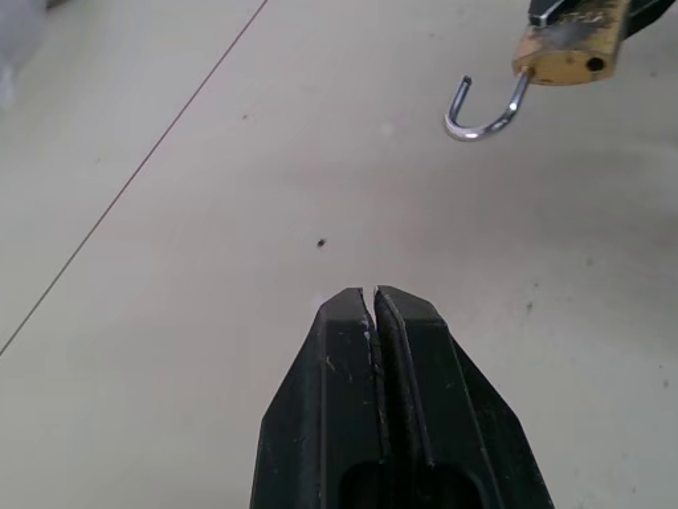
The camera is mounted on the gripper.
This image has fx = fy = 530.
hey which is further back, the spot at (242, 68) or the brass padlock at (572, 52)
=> the spot at (242, 68)
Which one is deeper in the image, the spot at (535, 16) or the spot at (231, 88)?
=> the spot at (231, 88)
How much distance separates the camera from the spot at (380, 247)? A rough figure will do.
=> 187 millimetres
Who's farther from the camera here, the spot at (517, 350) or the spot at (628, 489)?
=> the spot at (517, 350)
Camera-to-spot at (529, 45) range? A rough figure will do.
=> 132 millimetres
